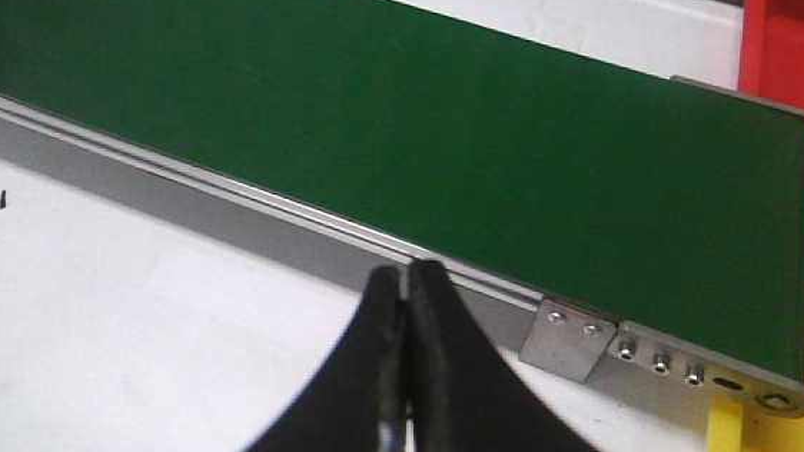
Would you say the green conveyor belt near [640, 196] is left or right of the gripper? right
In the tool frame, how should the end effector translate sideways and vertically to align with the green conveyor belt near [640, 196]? right: 11.1 centimeters / down: 8.1 centimeters
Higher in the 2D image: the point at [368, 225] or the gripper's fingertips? the point at [368, 225]
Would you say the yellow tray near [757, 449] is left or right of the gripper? right
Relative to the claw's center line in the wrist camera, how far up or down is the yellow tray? down: 18.9 centimeters
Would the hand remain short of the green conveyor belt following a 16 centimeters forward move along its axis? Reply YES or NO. YES
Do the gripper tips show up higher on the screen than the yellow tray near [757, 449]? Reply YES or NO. YES
